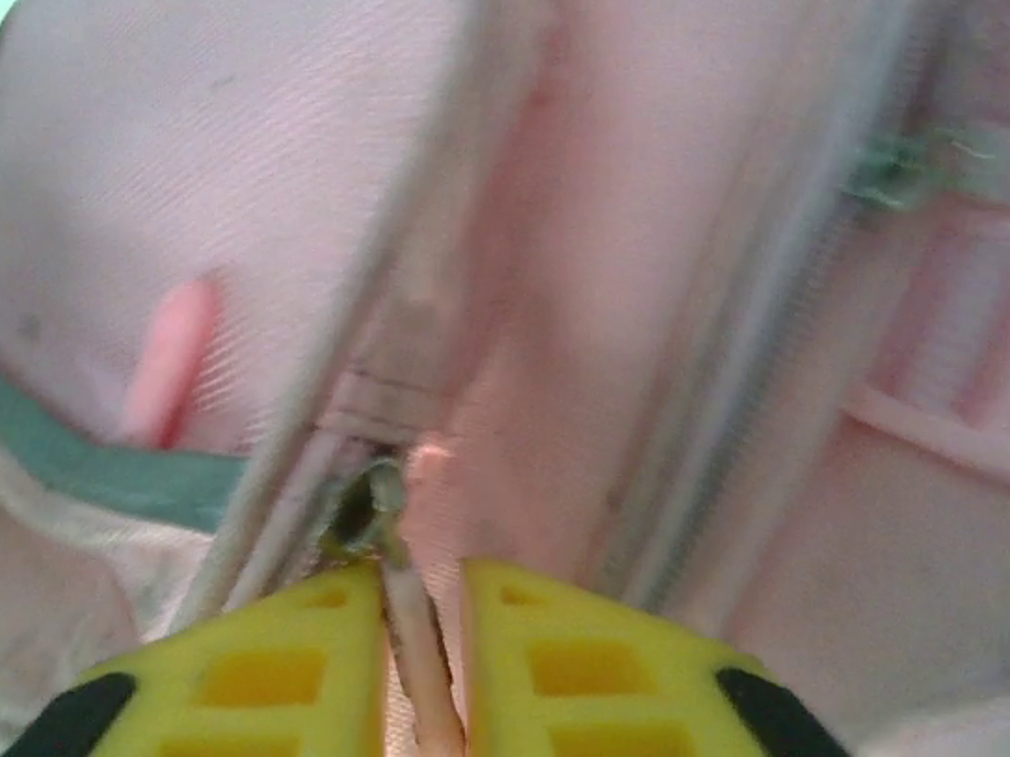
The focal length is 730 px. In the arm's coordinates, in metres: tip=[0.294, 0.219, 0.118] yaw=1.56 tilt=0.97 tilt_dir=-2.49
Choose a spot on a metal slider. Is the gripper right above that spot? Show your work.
Metal slider: at (367, 506)
Spot straight below the gripper: (560, 576)
Error right in the image ≈ -0.007 m
Error up in the image ≈ 0.011 m
Image right, in the arm's axes = (cos(yaw), sin(yaw)) = (cos(1.56), sin(1.56)) = (0.011, 1.000)
Image up, in the arm's axes = (-sin(yaw), cos(yaw)) = (-1.000, 0.011)
Move = error right × image right + error up × image up = -0.007 × (0.011, 1.000) + 0.011 × (-1.000, 0.011) = (-0.011, -0.007) m
Target = tip + move = (0.294, 0.219) + (-0.011, -0.007) = (0.283, 0.212) m
Distance to move = √((-0.011)² + (-0.007)²) = 0.013 m
Lined up (within 0.02 m)? 0.013 < 0.02, so yes
